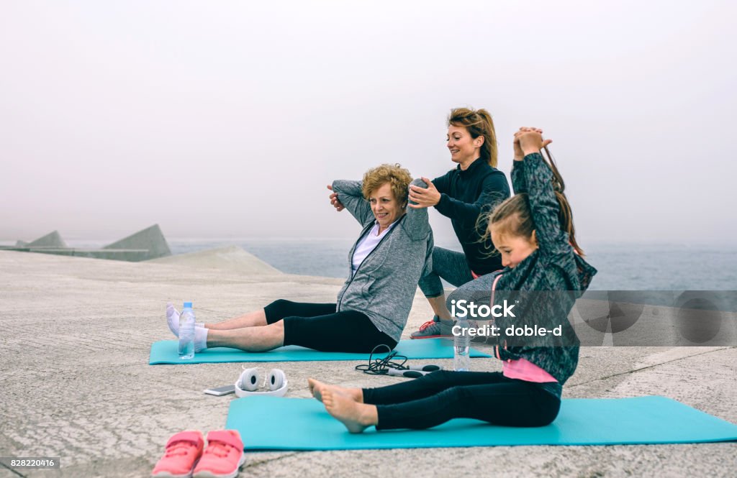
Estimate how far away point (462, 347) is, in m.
3.574
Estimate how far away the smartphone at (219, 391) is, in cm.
282.9
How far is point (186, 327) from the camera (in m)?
3.676
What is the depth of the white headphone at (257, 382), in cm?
280.5
